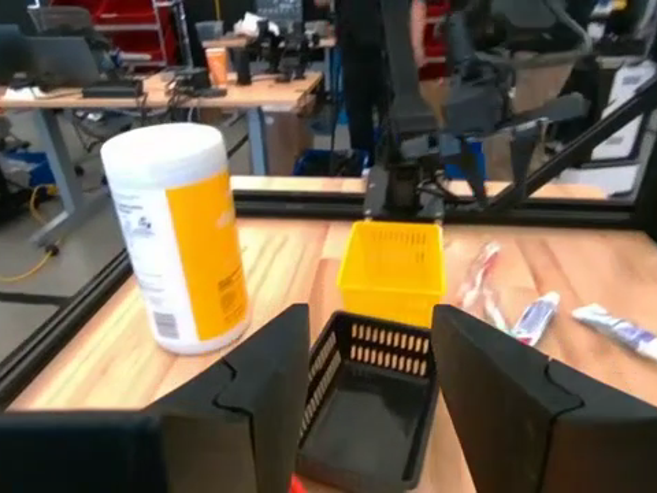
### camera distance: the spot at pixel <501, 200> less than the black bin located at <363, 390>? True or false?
false

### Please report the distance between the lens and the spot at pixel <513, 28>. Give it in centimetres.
38.9 cm

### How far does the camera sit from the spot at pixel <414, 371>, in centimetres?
41.5 cm

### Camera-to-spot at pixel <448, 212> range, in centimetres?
68.8 cm

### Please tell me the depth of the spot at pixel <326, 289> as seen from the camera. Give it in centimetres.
55.4 cm

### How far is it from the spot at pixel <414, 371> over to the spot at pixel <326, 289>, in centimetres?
17.4 cm

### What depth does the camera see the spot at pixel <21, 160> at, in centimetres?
302.0 cm

